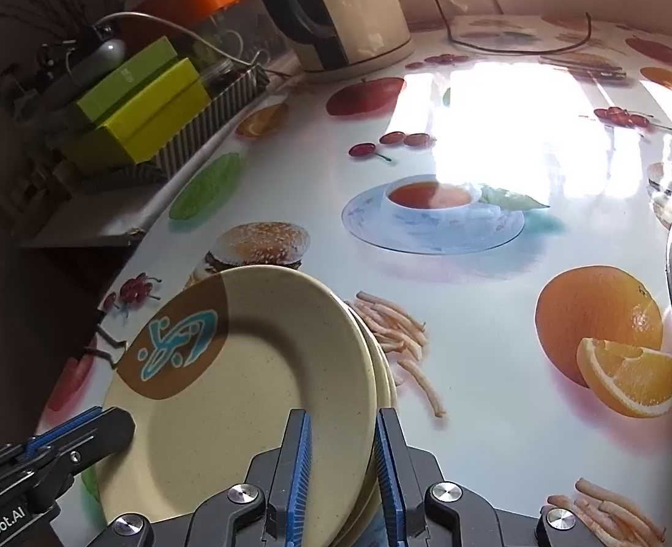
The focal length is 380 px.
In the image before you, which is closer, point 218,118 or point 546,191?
point 546,191

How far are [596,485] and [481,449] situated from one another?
0.163ft

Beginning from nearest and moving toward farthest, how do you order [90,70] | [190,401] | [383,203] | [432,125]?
[190,401] < [383,203] < [432,125] < [90,70]

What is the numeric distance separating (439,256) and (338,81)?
0.30 meters

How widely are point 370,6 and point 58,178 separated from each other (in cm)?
63.5

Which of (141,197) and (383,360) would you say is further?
(141,197)

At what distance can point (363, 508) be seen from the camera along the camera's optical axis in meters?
0.10

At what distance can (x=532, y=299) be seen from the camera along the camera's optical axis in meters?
0.15

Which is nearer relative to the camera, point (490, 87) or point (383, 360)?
point (383, 360)

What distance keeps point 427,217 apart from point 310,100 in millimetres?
247

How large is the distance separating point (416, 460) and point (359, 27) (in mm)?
412

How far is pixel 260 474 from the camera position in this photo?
8.4 cm

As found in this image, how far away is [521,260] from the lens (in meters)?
0.17

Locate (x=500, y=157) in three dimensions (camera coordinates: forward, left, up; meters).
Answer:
(0.222, -0.106, 0.078)

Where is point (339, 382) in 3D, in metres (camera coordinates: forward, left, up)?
(0.127, -0.001, -0.038)

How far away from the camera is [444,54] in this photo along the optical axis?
14.27 inches

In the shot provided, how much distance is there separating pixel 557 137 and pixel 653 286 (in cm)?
12.9

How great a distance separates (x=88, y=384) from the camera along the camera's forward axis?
0.24 m

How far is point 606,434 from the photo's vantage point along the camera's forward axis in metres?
0.11

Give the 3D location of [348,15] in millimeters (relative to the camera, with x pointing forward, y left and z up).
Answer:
(336, -13, 279)

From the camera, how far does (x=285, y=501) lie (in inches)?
2.84

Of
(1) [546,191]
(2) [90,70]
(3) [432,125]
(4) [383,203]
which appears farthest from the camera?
(2) [90,70]

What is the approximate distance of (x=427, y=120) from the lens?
10.86 inches
